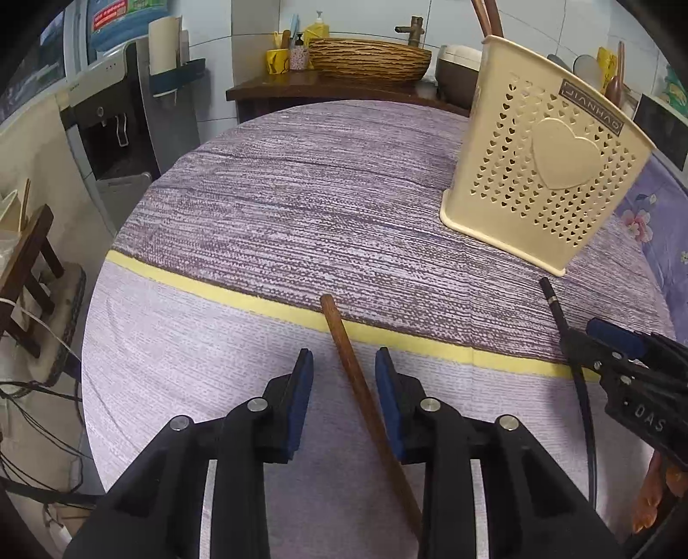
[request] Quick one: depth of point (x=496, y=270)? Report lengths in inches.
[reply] 6.9in
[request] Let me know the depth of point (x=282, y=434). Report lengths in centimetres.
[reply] 6.5cm
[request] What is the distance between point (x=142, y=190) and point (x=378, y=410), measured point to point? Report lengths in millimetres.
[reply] 859mm
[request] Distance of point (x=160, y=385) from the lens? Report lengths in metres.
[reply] 0.111m
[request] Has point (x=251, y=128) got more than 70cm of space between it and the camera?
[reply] no
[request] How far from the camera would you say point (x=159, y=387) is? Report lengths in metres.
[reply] 0.110m
